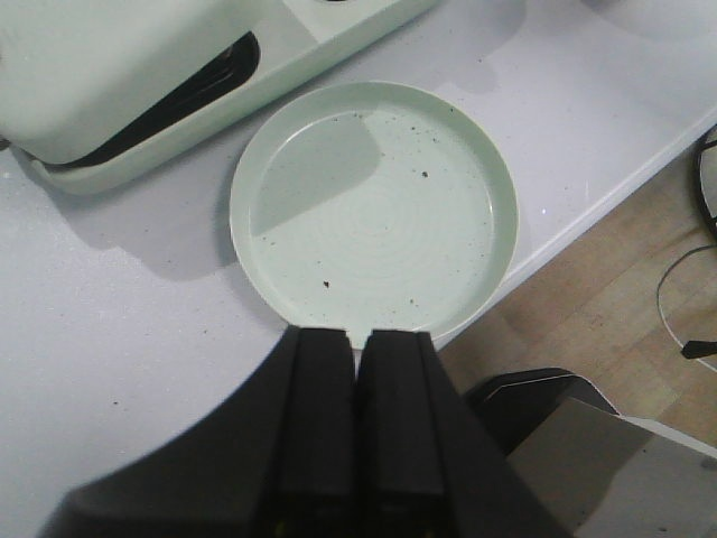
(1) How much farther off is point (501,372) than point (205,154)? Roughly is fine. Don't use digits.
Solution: Seventy-six centimetres.
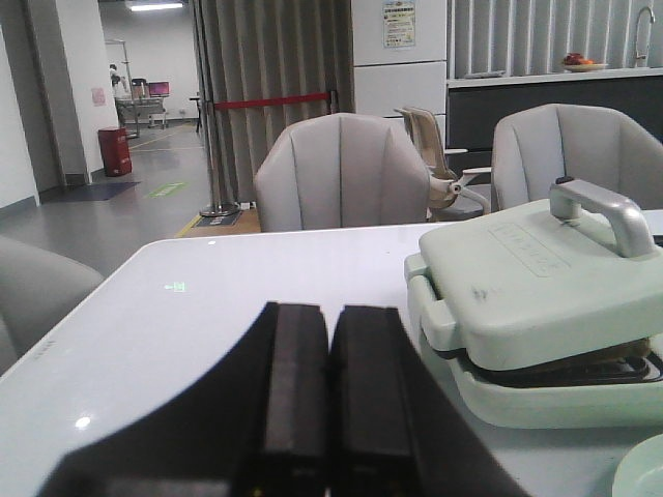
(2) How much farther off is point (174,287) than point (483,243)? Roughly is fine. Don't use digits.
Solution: Twenty-three centimetres.
